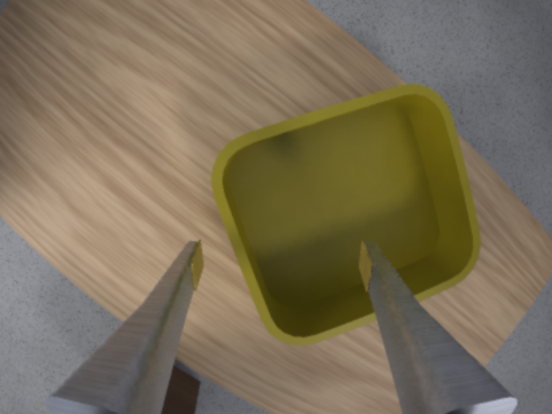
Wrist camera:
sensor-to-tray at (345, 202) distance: 24.0 centimetres.
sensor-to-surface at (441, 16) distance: 22.9 centimetres.
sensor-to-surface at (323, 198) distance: 23.9 centimetres.
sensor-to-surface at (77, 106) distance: 22.1 centimetres.
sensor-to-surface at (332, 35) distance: 22.7 centimetres.
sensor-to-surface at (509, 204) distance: 25.3 centimetres.
